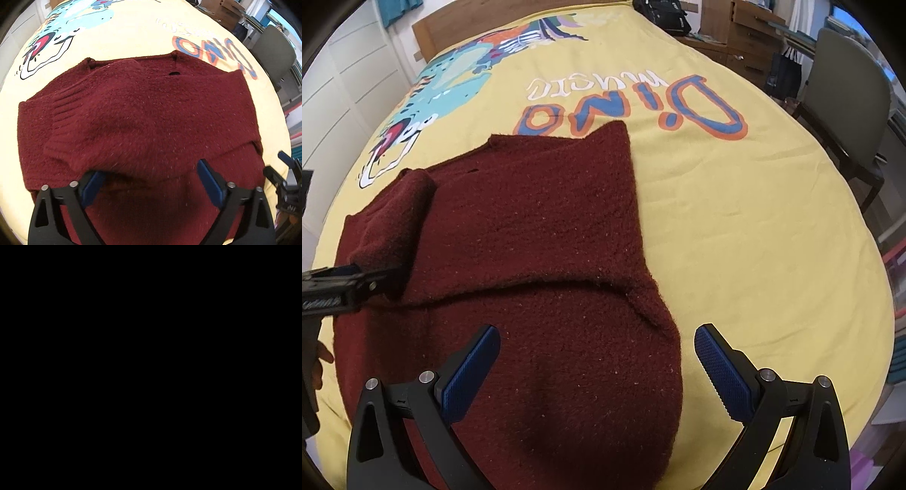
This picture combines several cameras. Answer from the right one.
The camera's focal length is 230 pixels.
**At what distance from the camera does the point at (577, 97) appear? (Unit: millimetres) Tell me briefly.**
The range from the camera to the point at (577, 97) is 318 mm.

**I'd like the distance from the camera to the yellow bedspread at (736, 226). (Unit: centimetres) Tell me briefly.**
The camera is separated from the yellow bedspread at (736, 226) by 19.8 cm.

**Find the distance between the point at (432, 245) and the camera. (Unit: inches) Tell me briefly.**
Along the camera's viewing axis, the point at (432, 245) is 8.2 in out.

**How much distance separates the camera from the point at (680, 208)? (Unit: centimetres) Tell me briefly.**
The point at (680, 208) appears at a camera distance of 21.1 cm.

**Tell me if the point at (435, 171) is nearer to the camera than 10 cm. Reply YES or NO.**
NO

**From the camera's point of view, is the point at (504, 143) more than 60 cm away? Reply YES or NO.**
NO

